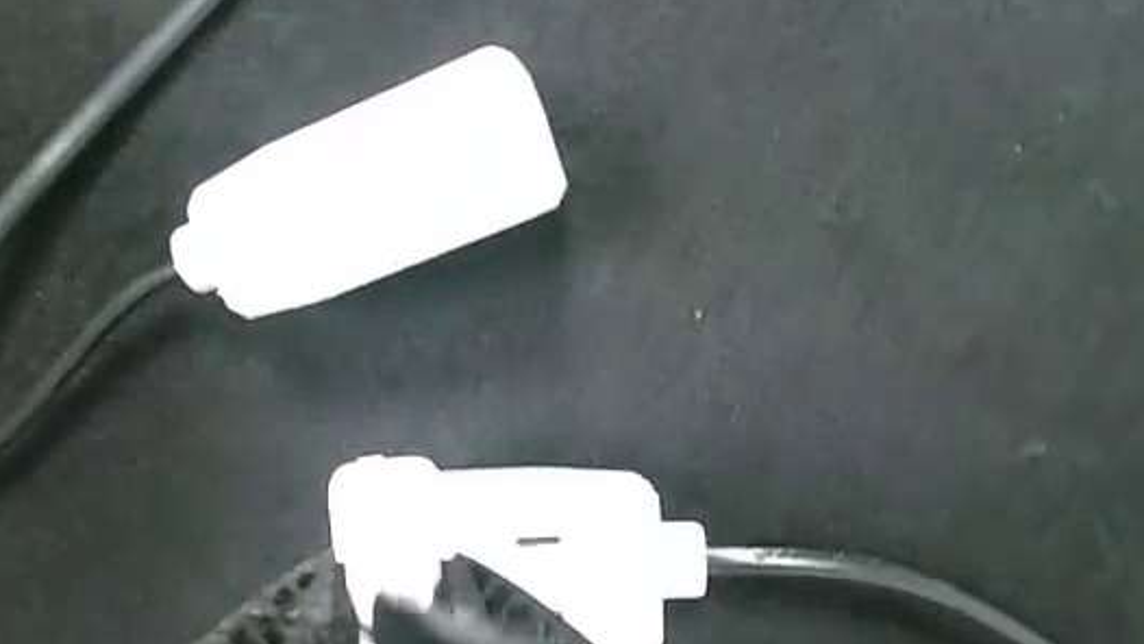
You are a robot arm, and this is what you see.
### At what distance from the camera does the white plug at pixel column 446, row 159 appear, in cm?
The white plug at pixel column 446, row 159 sits about 12.7 centimeters away.

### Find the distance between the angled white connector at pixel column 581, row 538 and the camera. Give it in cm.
Its depth is about 13.8 centimeters.

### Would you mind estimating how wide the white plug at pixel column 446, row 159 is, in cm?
Something like 2.1 centimeters.

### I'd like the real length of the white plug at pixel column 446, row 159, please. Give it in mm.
I'd say 57 millimeters.

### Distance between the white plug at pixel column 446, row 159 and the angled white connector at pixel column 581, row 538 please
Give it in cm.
Just about 5.4 centimeters.

